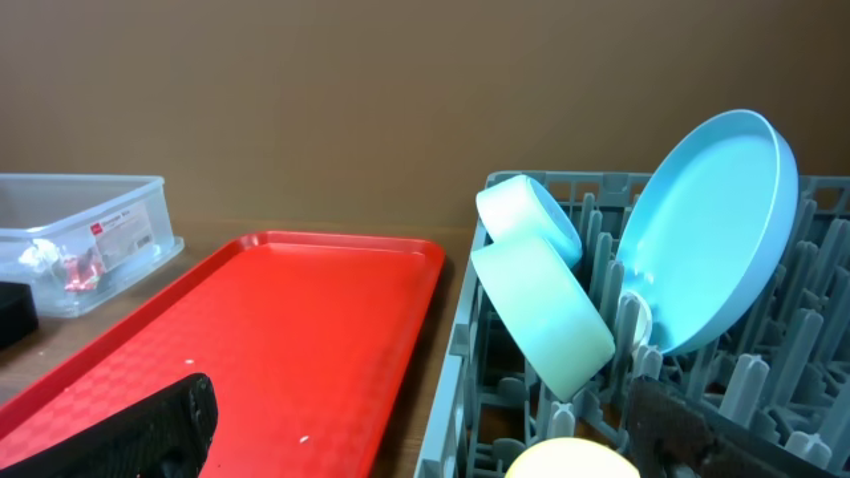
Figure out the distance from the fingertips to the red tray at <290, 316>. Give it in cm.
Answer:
Approx. 38.0 cm
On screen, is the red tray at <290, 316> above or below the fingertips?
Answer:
Above
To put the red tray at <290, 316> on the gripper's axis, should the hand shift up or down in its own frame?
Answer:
Down
